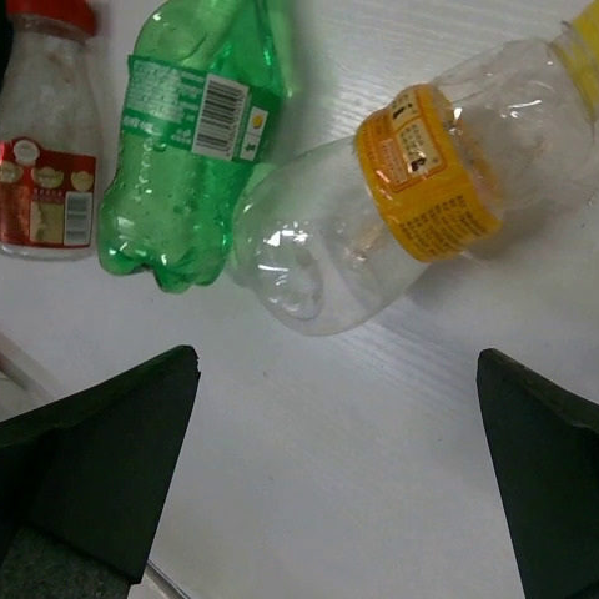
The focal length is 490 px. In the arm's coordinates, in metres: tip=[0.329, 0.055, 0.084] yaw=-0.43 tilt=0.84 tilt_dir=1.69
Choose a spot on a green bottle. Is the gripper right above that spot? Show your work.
Green bottle: pixel (206, 87)
Spot straight below the gripper: (427, 313)
Offset right in the image ≈ -0.076 m
Offset up in the image ≈ 0.091 m
Image right, in the arm's axes = (cos(yaw), sin(yaw)) = (cos(-0.43), sin(-0.43)) = (0.909, -0.417)
Image up, in the arm's axes = (-sin(yaw), cos(yaw)) = (0.417, 0.909)
Move = offset right · image right + offset up · image up = -0.076 · (0.909, -0.417) + 0.091 · (0.417, 0.909) = (-0.031, 0.114) m
Goal = tip + move = (0.329, 0.055) + (-0.031, 0.114) = (0.298, 0.169) m
Length of the move = √((-0.031)² + 0.114²) = 0.118 m
Lined up (within 0.02 m)? 0.118 ≥ 0.02, so no
